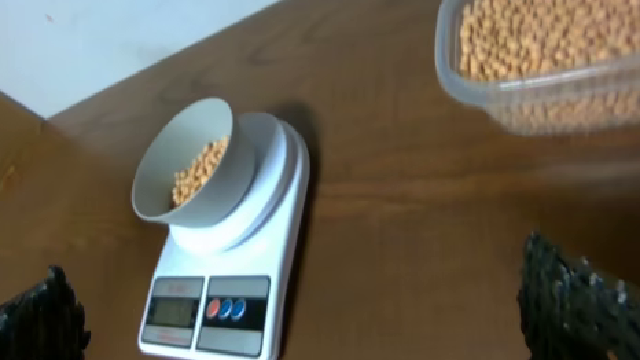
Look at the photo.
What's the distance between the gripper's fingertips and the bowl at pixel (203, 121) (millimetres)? 341 mm
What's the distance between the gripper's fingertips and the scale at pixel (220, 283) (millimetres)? 281 mm
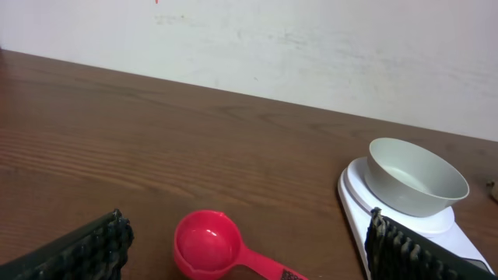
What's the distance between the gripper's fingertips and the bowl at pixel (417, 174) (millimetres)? 363 mm
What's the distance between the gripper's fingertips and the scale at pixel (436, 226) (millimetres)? 319 mm
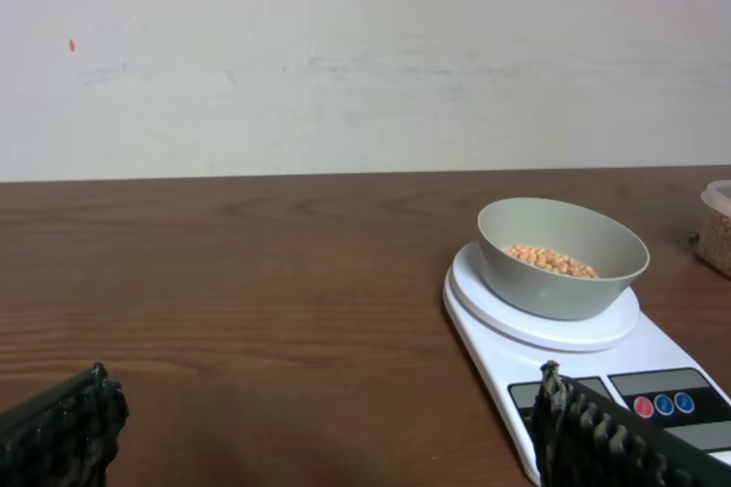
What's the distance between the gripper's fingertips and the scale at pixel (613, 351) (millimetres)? 297 mm
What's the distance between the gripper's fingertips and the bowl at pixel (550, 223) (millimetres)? 341 mm
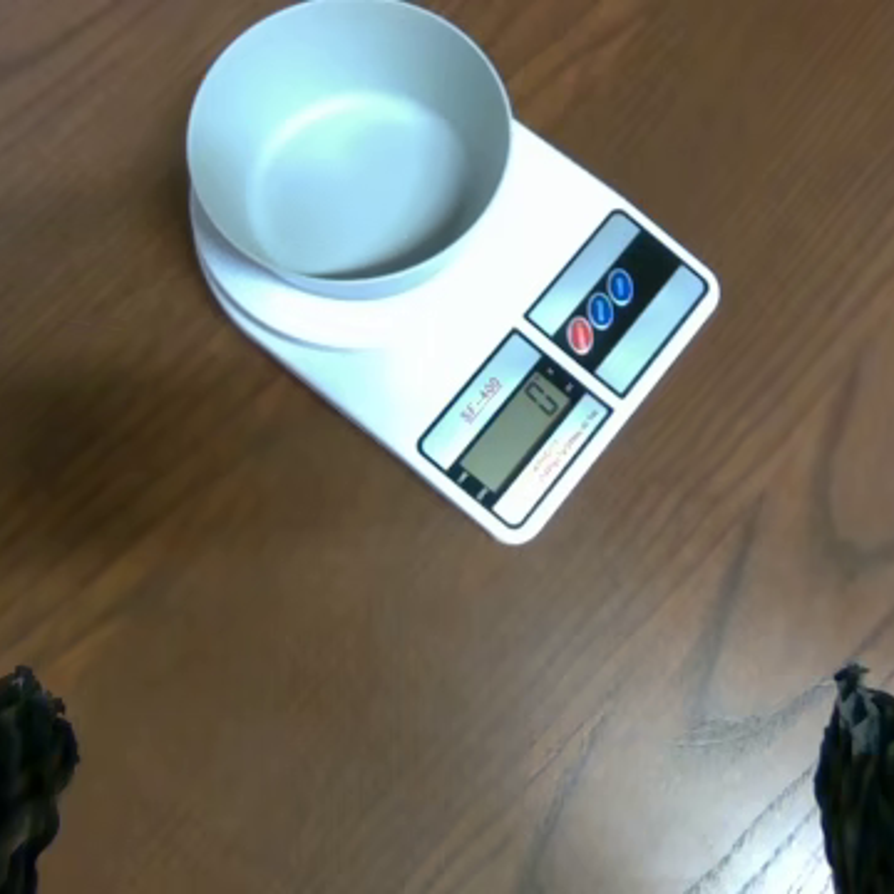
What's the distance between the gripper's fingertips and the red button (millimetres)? 273 mm
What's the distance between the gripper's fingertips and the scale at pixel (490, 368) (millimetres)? 256 mm
